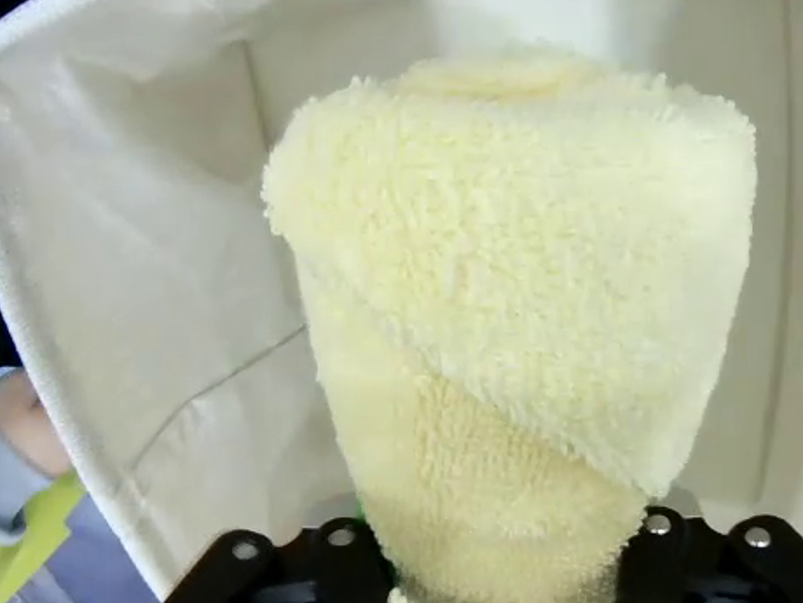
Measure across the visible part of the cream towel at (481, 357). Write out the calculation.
Actual span ≈ 6.4 cm
Endpoints: (331, 405), (743, 276)
Span in pixels = √((743 − 331)² + (405 − 276)²) = 432 px
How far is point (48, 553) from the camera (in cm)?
108.5
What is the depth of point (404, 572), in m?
0.103
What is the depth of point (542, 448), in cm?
8.8
